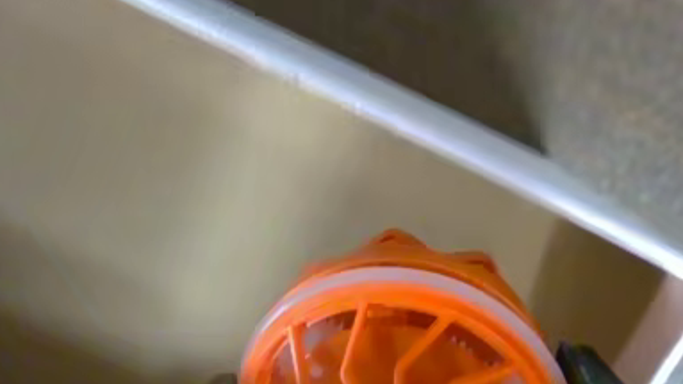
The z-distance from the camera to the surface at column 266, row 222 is 7.7 inches.
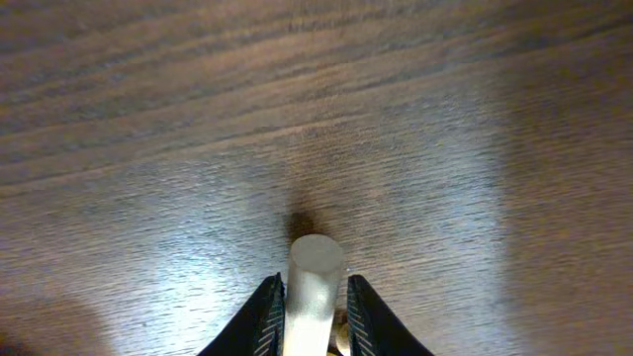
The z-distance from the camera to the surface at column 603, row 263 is 4.1 inches.
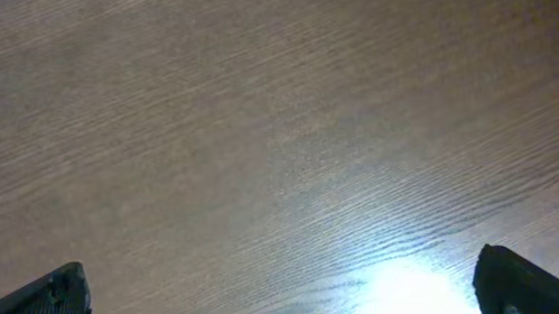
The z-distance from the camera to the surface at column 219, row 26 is 11.0 inches.
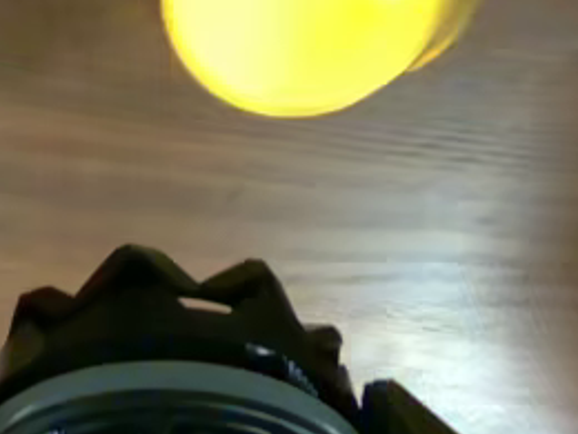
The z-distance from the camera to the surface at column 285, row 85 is 5.3 inches.
